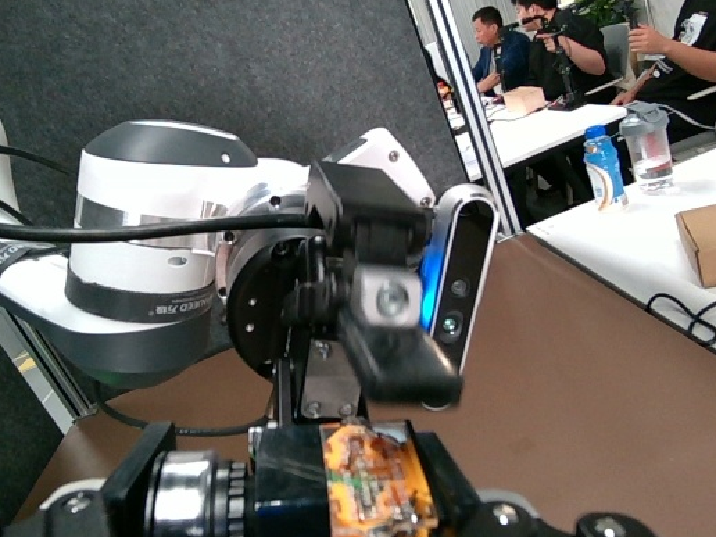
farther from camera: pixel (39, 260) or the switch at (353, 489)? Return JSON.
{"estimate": "pixel (39, 260)"}
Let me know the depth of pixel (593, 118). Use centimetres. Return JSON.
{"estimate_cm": 208.6}
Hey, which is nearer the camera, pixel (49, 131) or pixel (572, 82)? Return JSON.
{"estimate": "pixel (49, 131)"}
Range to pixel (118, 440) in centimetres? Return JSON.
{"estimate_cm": 115.3}
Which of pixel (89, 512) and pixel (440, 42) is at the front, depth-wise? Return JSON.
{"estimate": "pixel (89, 512)"}
